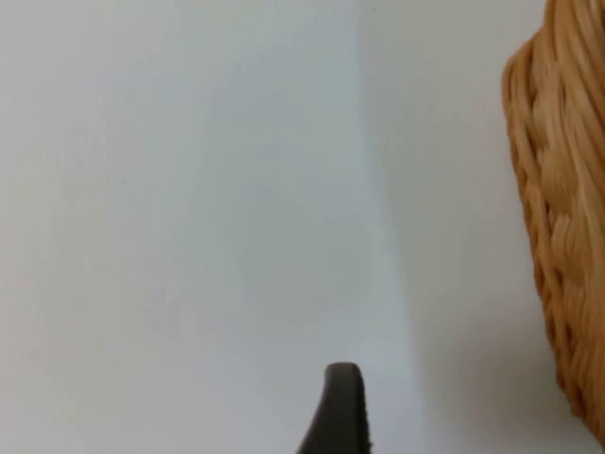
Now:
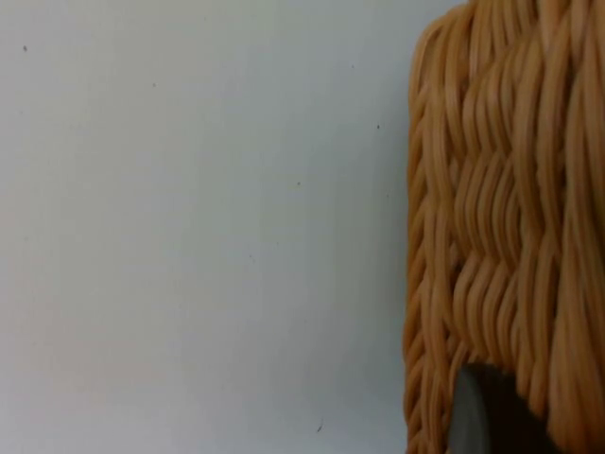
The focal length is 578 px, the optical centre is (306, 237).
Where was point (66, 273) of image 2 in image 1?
[295, 186]
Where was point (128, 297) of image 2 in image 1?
[350, 212]
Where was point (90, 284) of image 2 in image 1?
[315, 197]
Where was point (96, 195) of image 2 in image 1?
[319, 112]
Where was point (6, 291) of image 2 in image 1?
[245, 199]
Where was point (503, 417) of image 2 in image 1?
on the gripper
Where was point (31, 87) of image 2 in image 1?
[262, 13]
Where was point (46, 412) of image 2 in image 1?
[281, 315]
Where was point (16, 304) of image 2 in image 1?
[254, 211]
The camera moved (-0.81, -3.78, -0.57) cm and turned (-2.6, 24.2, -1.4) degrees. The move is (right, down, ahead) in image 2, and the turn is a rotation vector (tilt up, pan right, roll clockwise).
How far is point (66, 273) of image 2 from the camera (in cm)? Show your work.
Same point in image 1: (295, 186)
Lens distortion: small
With the camera's turn undone = (295, 186) rotated by (2.6, -24.2, 1.4) degrees = (34, 149)
Disparity in y = 149 - 273 = -124 px
Pixels from centre = 149 - 237 = -88 px
Depth = (focal length * move down - pixels from centre * move ahead) / disparity = (578 * (-3.78) - (-88) * (-0.57)) / (-124) = (-2184.84 - 50.16) / (-124) = -2235 / (-124) = 18.0 cm
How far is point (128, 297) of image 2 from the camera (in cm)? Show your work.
Same point in image 1: (350, 212)
Lens distortion: small
With the camera's turn undone = (350, 212) rotated by (2.6, -24.2, 1.4) degrees = (98, 181)
Disparity in y = 181 - 297 = -116 px
Pixels from centre = 181 - 237 = -56 px
Depth = (focal length * move down - pixels from centre * move ahead) / disparity = (578 * (-3.78) - (-56) * (-0.57)) / (-116) = (-2184.84 - 31.92) / (-116) = -2216.76 / (-116) = 19.1 cm
